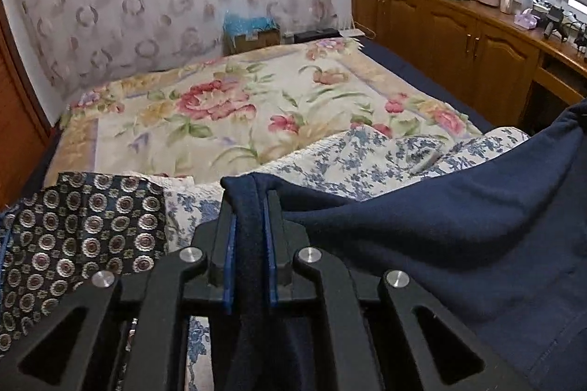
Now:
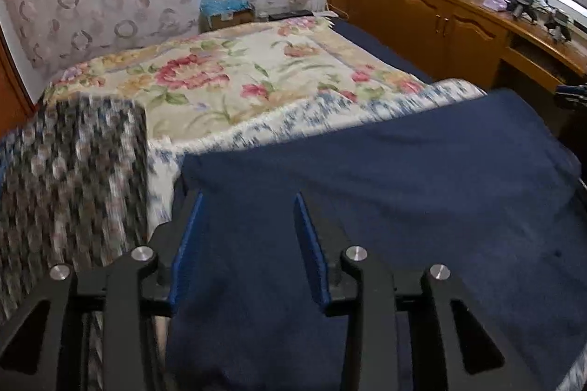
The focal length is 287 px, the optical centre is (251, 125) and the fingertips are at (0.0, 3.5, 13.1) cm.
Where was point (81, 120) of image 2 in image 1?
[86, 206]
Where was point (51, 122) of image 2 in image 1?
[52, 205]
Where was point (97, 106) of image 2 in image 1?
[105, 189]
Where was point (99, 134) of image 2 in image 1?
[108, 225]
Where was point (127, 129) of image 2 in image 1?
[141, 222]
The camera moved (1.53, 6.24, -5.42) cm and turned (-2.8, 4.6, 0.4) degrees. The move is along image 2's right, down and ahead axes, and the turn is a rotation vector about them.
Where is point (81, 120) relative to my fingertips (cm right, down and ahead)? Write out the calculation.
In image 1: (86, 206)
Lens distortion: too large to triangulate
Depth ≈ 24.6 cm
Right of the camera ≈ -16.7 cm
Down from the camera ≈ -0.6 cm
From the fingertips = (right, down, depth) − fingertips = (-16.7, -0.6, 24.6) − (0.0, 3.5, 13.1) = (-16.7, -4.1, 11.5) cm
Would the fingertips close on that exact spot? no
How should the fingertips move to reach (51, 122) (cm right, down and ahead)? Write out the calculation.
In image 1: (52, 205)
Lens distortion: too large to triangulate
Depth ≈ 23.7 cm
Right of the camera ≈ -20.0 cm
Down from the camera ≈ -0.3 cm
From the fingertips = (right, down, depth) − fingertips = (-20.0, -0.3, 23.7) − (0.0, 3.5, 13.1) = (-20.0, -3.8, 10.6) cm
Would the fingertips close on that exact spot? no
